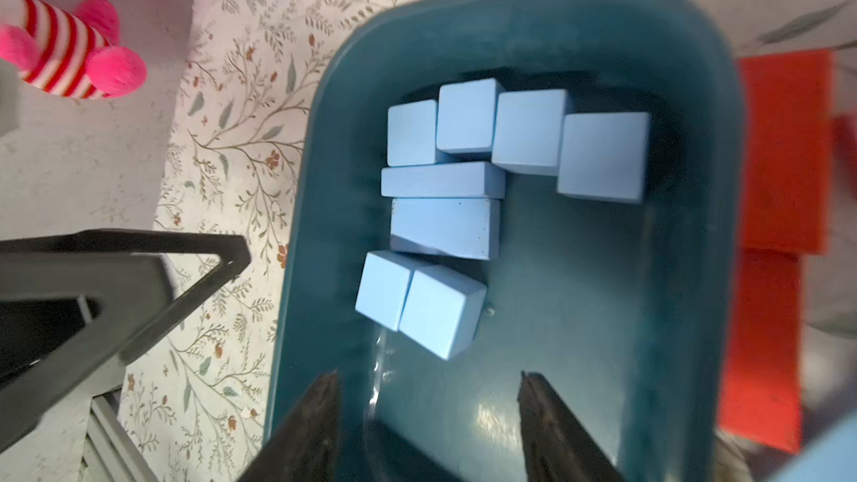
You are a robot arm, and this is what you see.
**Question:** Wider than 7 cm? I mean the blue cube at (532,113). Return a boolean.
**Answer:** false

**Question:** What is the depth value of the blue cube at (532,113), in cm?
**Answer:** 14.8 cm

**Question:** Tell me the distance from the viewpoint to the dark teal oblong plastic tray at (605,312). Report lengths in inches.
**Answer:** 6.1 in

